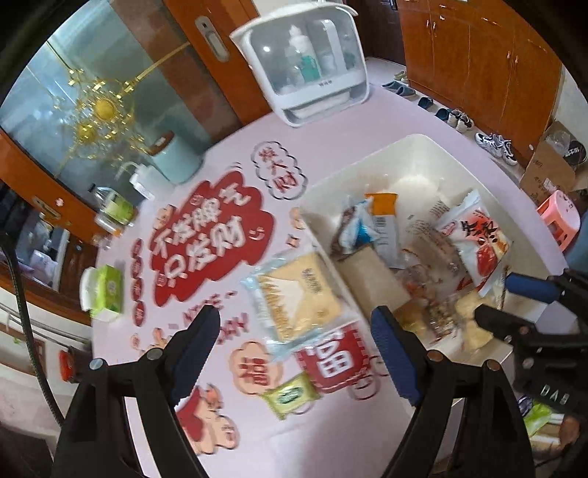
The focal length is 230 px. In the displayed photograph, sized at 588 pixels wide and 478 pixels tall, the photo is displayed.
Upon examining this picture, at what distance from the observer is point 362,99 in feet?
1.57

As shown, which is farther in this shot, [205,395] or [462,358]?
[205,395]

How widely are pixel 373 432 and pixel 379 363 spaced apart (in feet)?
0.34

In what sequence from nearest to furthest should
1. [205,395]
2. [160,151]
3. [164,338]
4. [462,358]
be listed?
[462,358]
[205,395]
[164,338]
[160,151]

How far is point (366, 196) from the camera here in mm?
349

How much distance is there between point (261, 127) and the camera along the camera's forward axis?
1.876 ft

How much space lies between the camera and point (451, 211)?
22.5 centimetres

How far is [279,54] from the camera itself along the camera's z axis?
35.3 cm

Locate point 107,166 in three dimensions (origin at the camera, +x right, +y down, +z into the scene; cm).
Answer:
(-60.1, -26.9, 51.3)

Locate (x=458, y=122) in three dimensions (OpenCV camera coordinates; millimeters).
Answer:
(1252, -950, 1154)

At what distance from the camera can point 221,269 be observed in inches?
15.81

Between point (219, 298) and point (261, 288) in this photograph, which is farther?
point (219, 298)

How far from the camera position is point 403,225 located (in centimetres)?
32.1

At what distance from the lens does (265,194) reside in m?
0.45

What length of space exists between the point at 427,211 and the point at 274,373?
0.32m

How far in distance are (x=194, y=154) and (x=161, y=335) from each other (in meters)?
0.48

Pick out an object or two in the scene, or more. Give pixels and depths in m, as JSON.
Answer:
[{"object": "red-and-white bag", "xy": [478, 239], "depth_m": 0.190}, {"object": "pale yellow cracker pack", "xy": [298, 291], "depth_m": 0.310}, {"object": "green tissue box", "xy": [105, 291], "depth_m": 0.424}, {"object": "bottle", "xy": [114, 210], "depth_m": 0.527}, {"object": "teal canister", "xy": [176, 158], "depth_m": 0.509}, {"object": "white lidded organizer", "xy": [312, 63], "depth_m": 0.388}]

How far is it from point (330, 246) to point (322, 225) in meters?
0.04
